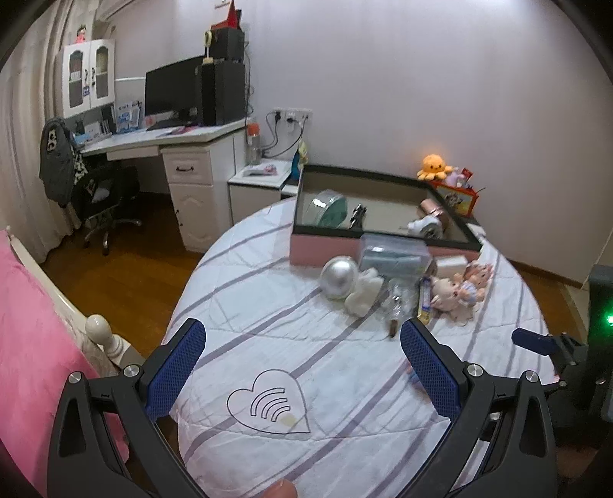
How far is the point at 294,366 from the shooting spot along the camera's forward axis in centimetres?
19.4

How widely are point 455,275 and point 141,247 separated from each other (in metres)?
1.72

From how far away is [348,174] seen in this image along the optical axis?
45.5 centimetres

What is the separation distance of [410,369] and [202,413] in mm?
194

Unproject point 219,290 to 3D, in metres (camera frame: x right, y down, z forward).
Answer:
(-0.093, 0.044, 0.257)

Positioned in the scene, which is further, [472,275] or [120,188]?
[120,188]

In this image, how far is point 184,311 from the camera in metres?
0.23

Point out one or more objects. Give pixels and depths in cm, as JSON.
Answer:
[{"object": "striped round table", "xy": [269, 306], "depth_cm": 24.6}, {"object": "pink-sided tray", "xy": [326, 245], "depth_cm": 28.4}]

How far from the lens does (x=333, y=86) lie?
109.4cm

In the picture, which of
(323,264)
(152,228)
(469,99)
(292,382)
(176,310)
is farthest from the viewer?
(152,228)

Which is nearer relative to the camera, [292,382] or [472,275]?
[292,382]

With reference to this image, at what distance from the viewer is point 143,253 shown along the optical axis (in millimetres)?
1326

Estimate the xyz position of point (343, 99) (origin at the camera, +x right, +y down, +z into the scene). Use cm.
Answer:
(24.6, -87.1, 113.1)

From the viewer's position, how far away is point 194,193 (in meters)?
1.10

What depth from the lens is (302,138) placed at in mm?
1327

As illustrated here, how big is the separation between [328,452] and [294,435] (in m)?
0.03

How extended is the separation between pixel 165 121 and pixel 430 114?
5.579 feet

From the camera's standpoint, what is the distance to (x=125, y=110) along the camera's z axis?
1329 mm
